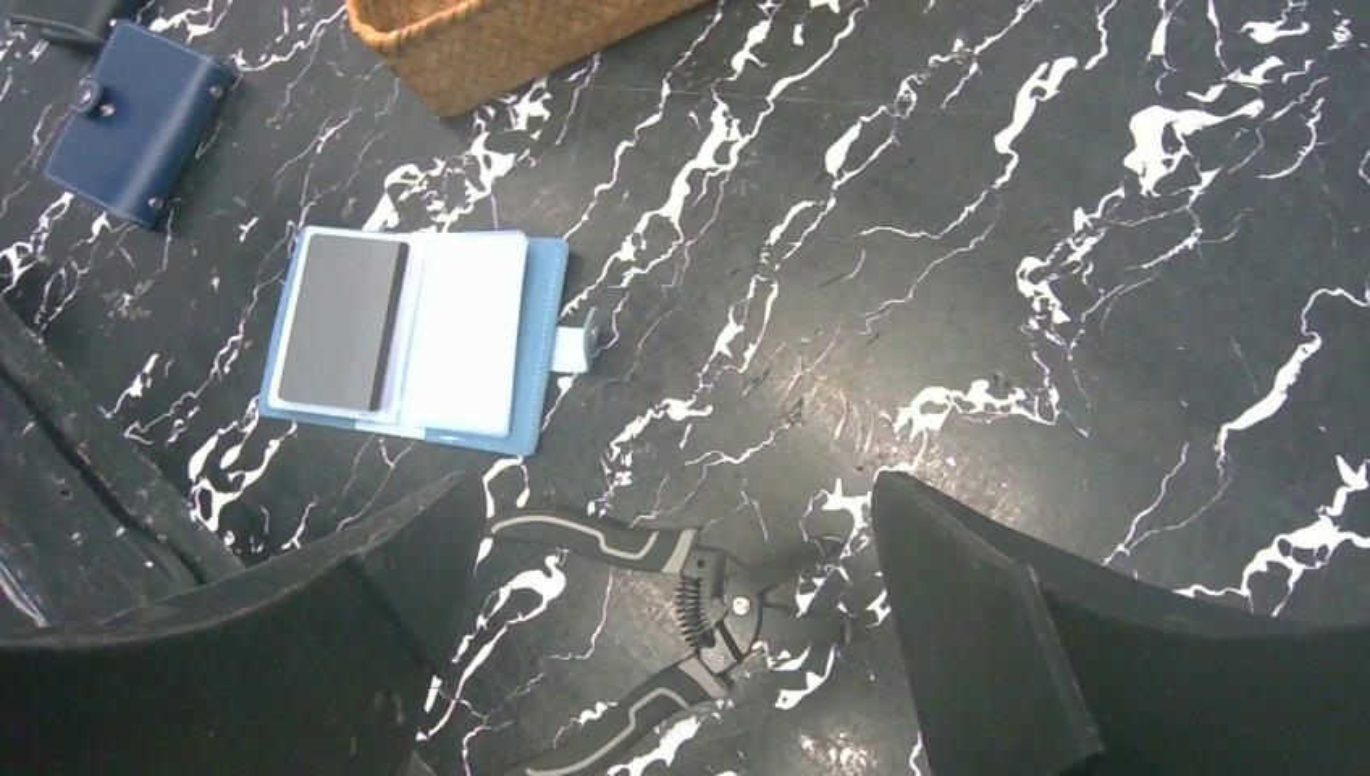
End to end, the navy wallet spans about 101 mm.
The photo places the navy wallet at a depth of 391 mm.
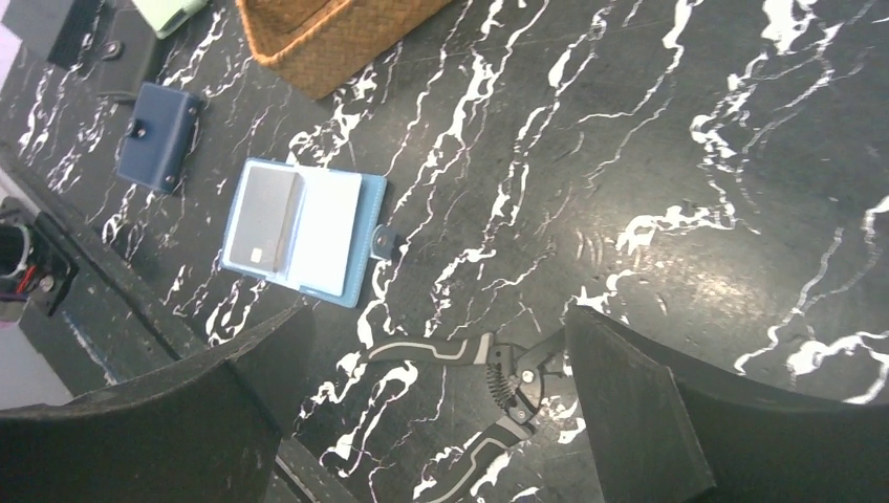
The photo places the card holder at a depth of 371 mm.
